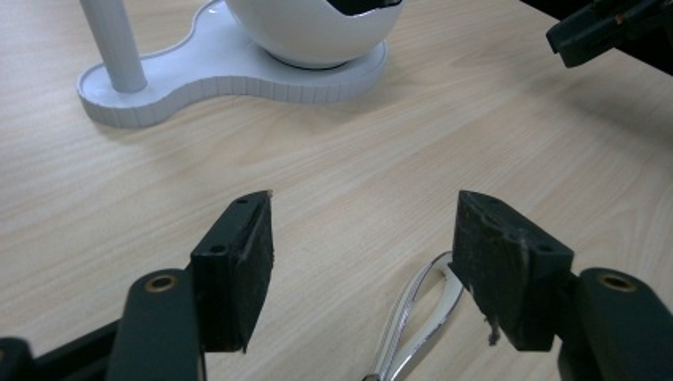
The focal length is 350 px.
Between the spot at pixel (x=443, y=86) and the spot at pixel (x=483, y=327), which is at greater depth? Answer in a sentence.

Ranking the spot at pixel (x=443, y=86) and the spot at pixel (x=483, y=327) by depth, the farther comes out as the spot at pixel (x=443, y=86).

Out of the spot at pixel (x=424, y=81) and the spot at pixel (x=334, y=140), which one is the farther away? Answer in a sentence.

Ranking the spot at pixel (x=424, y=81) and the spot at pixel (x=334, y=140) by depth, the farther comes out as the spot at pixel (x=424, y=81).

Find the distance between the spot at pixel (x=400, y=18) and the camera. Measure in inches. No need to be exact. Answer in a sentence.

The estimated depth of the spot at pixel (x=400, y=18) from the camera is 16 inches.

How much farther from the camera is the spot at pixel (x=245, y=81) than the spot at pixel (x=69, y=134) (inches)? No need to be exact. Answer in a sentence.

The additional distance from the camera to the spot at pixel (x=245, y=81), beyond the spot at pixel (x=69, y=134), is 2 inches.

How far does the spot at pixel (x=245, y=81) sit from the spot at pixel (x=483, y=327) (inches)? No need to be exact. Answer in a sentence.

The segment joining the spot at pixel (x=483, y=327) and the spot at pixel (x=245, y=81) has a length of 9 inches.

